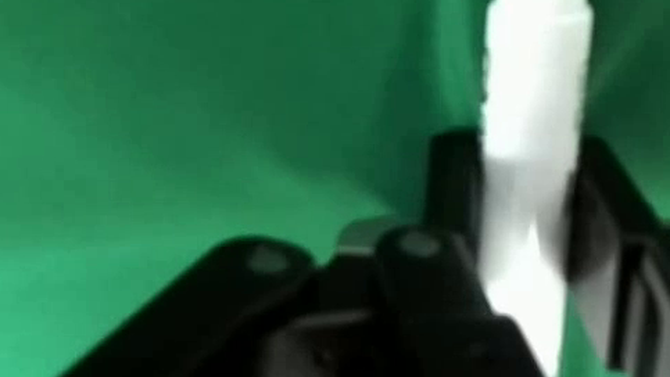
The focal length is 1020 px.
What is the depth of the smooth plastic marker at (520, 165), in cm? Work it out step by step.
Physical size ≈ 1.3 cm
Edge pixels: (483, 162), (573, 170)
Apparent size = √((573 - 483)² + (170 - 162)²) = 90 px
Distance from the camera = focal length × physical size / apparent size = 1020 × 1.3 / 90 = 14.7 cm
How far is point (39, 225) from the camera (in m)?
0.169
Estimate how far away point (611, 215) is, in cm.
14.7
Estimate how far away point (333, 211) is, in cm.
17.2
